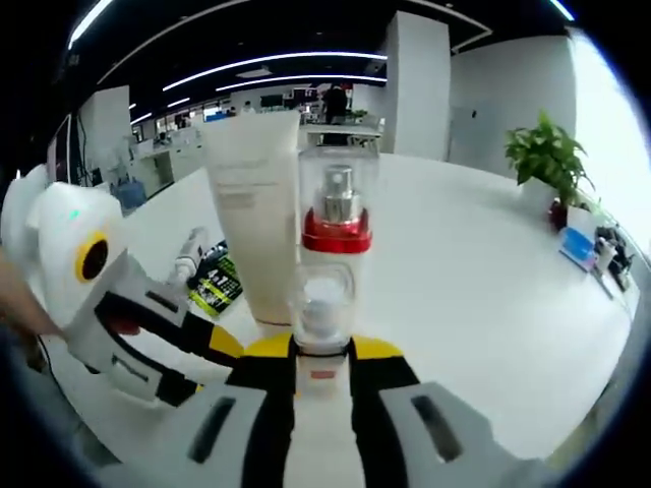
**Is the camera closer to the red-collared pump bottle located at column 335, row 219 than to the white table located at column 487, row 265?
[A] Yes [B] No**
[A] Yes

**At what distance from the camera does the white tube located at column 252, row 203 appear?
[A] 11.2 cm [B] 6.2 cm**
[A] 11.2 cm

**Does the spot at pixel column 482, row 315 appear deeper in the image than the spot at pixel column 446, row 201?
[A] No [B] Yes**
[A] No

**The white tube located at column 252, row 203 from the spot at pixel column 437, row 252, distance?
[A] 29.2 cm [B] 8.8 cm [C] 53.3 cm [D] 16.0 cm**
[A] 29.2 cm

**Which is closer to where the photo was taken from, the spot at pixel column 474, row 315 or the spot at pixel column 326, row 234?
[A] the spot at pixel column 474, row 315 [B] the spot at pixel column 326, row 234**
[B] the spot at pixel column 326, row 234

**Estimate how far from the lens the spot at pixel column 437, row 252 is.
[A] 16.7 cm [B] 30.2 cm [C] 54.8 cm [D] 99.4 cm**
[B] 30.2 cm

